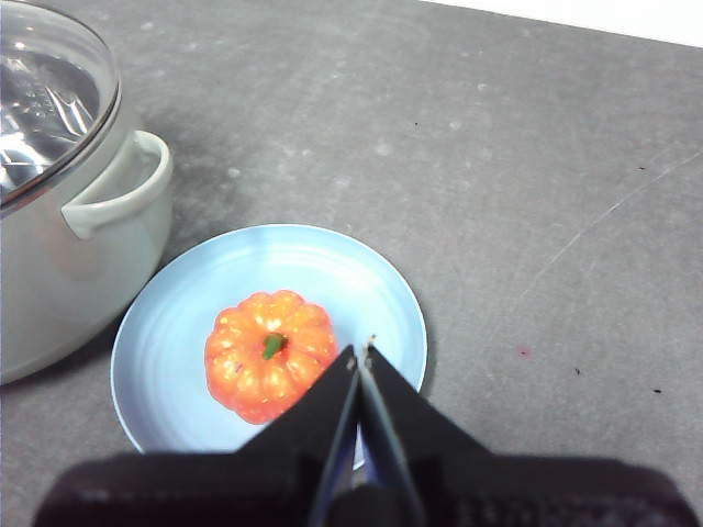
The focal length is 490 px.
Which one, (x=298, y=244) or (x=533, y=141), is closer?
(x=298, y=244)

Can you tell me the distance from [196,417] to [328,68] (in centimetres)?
41.9

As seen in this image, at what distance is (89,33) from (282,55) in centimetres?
29.1

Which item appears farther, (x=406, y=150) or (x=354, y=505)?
(x=406, y=150)

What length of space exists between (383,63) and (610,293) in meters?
0.368

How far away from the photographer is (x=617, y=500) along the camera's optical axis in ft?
0.172

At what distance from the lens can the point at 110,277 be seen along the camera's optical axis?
0.979 ft

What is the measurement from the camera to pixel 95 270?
0.941ft

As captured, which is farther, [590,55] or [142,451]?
[590,55]

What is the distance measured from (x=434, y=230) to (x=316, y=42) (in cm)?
32.9

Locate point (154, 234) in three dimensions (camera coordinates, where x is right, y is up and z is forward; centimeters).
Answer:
(-13.5, 1.8, 32.5)

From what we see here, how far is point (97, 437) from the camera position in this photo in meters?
0.303

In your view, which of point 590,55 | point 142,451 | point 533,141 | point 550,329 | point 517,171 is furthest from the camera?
point 590,55

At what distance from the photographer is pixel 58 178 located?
25.1 cm

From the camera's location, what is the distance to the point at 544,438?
0.312m

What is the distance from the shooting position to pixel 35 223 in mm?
247

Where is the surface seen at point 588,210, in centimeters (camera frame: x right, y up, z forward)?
(20.2, 4.6, 44.1)

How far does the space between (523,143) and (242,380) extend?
0.371 m

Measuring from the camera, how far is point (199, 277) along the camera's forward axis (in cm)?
36.4

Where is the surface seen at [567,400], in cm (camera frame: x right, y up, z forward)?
(13.7, -9.1, 32.9)

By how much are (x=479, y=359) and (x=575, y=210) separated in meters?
0.184

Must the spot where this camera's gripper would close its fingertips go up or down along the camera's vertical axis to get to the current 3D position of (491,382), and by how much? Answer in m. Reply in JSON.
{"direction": "down", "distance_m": 0.056}

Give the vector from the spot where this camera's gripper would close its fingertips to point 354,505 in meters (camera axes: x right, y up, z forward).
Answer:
(-0.001, -0.008, -0.064)

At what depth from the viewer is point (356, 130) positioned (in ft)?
1.650

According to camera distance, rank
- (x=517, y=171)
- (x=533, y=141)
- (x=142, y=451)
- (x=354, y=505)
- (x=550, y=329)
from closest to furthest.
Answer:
(x=354, y=505)
(x=142, y=451)
(x=550, y=329)
(x=517, y=171)
(x=533, y=141)

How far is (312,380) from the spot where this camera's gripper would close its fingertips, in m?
0.150

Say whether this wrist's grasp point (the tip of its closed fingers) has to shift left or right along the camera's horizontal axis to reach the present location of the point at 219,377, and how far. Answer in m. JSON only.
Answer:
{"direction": "left", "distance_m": 0.078}
